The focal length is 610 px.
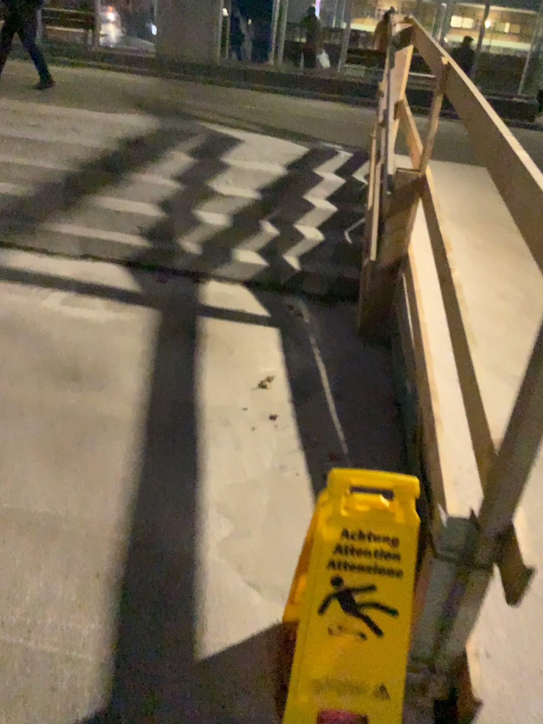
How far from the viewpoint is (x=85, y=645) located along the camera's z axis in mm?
1565

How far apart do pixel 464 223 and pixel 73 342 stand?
9.10 feet

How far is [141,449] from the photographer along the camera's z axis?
2410 millimetres

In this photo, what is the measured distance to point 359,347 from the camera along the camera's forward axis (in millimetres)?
3561

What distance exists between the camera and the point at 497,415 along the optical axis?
2463mm

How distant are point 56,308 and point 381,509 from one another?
2796 mm

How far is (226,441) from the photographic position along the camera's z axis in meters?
2.55

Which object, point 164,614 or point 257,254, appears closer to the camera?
point 164,614

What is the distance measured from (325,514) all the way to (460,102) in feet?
5.65

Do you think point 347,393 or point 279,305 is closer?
point 347,393

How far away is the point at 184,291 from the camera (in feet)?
13.4

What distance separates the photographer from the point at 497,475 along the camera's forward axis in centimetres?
121

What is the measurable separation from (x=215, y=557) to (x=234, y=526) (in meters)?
0.16

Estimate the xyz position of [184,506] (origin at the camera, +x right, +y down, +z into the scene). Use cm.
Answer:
(-30, 53, 213)

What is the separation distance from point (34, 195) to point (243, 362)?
9.09ft

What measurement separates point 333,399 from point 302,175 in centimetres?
261

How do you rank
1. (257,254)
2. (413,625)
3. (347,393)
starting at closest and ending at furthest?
(413,625) < (347,393) < (257,254)

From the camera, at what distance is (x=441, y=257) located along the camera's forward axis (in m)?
2.30

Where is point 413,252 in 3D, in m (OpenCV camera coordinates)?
(0.77, -0.55, 3.27)

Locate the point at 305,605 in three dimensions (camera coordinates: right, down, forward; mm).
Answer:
(77, 552, 1335)

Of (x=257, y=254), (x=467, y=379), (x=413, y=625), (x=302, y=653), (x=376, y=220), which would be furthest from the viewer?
(x=257, y=254)

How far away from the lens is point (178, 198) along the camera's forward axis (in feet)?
15.7

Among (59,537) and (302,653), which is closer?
(302,653)
